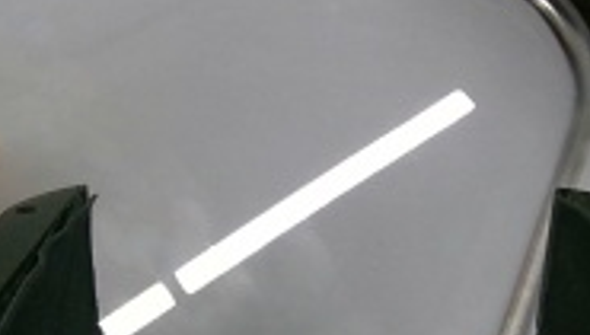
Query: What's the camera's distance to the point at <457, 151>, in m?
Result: 0.172 metres
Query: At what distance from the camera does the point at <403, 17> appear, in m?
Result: 0.188 metres
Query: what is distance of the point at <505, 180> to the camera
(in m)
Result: 0.169 metres
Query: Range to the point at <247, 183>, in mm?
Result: 164 millimetres
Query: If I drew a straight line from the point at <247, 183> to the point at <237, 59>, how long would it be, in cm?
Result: 3.5 centimetres
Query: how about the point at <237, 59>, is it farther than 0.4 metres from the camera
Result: no
